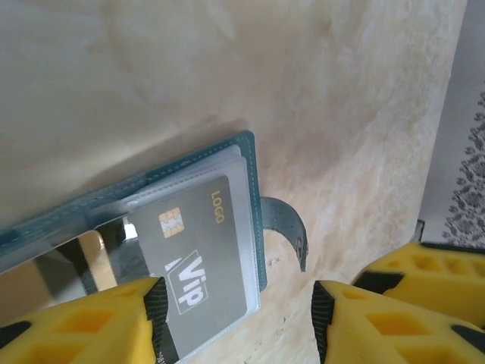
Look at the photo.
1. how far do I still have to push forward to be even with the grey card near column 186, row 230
around 31 millimetres
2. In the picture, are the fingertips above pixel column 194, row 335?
yes
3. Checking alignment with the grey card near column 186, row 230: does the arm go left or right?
left
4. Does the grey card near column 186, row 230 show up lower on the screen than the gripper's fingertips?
no
